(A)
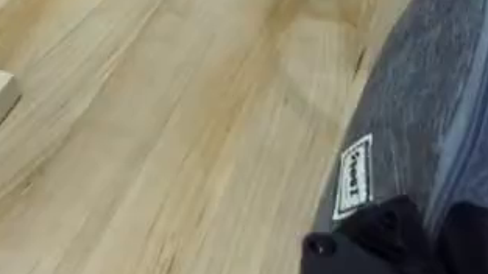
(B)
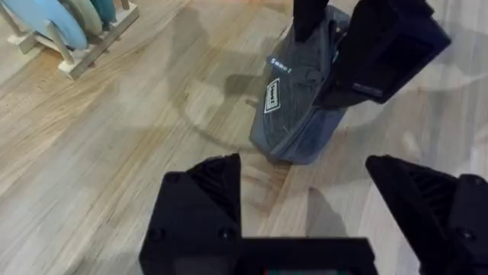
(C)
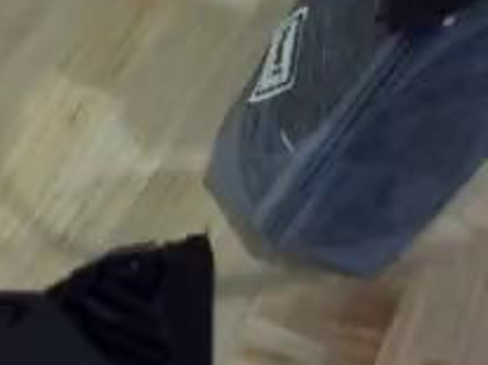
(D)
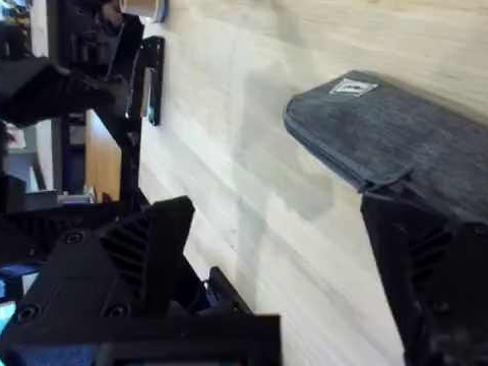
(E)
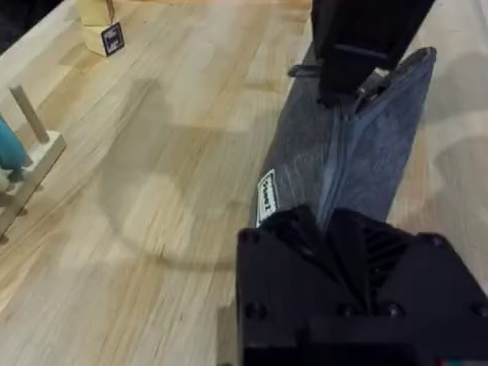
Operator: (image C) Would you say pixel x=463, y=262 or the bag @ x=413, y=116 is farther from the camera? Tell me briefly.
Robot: Pixel x=463, y=262 is further.
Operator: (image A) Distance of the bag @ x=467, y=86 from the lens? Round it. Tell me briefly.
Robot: Maybe 8 inches.
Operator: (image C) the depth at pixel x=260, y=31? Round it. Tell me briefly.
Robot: Depth: 15 inches.
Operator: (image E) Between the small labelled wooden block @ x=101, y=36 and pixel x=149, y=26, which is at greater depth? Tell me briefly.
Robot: Pixel x=149, y=26, by depth.
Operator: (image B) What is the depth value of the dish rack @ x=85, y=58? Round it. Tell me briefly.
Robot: Roughly 12 inches from the viewpoint.
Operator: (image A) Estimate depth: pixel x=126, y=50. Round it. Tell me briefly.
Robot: Roughly 14 inches.
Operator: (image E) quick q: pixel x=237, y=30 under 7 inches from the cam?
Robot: no
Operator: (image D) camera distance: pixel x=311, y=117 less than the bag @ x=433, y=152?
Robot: no
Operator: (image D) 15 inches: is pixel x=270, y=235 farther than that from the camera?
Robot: yes
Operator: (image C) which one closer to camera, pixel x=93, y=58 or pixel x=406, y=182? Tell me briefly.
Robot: Pixel x=406, y=182 is in front.
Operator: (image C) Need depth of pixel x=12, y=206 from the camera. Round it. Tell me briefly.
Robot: 12 inches from the camera.
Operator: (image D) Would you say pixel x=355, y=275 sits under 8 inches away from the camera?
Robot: no
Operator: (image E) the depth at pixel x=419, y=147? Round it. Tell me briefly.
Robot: About 14 inches.
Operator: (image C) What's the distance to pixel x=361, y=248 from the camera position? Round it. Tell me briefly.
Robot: It's 12 inches away.
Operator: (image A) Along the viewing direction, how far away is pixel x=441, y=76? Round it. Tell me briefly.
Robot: The camera is 9 inches from pixel x=441, y=76.
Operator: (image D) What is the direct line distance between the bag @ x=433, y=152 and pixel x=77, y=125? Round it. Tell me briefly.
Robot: Somewhere around 91 inches.
